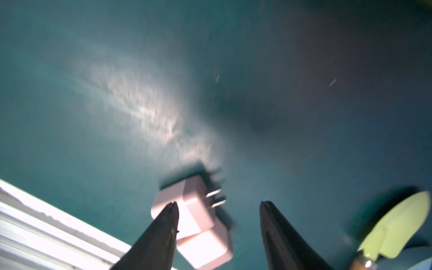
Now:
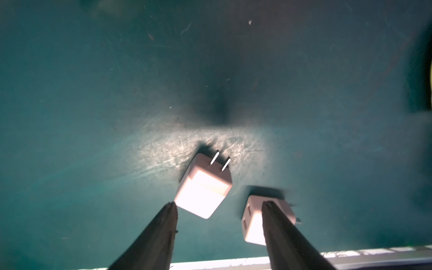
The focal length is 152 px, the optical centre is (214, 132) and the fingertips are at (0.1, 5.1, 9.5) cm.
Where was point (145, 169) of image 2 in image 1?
[136, 108]
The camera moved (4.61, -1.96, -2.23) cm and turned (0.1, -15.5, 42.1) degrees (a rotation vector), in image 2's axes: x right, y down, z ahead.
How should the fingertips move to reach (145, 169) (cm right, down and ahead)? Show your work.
Match in image 1: (136, 108)
Lens distortion: small
Corrected for the turn = (136, 108) rotated by (-0.1, 15.5, -42.1) degrees = (183, 150)
Disparity in x = 183 - 145 = 38 px
Pixels from centre = 183 - 214 = -31 px
Depth = (focal length * move right - pixels from centre * move ahead) / disparity = (152 * 4.61 - (-31) * (-2.23)) / 38 = (700.72 - 69.13) / 38 = 631.59 / 38 = 16.6 cm
Right of the camera ~ -7.6 cm
Down from the camera ~ 3.8 cm
Offset = (right, down, depth) - fingertips = (-7.6, 3.8, 16.6) - (0.1, 5.1, 9.5) = (-7.7, -1.3, 7.1) cm
Between the fingers? no
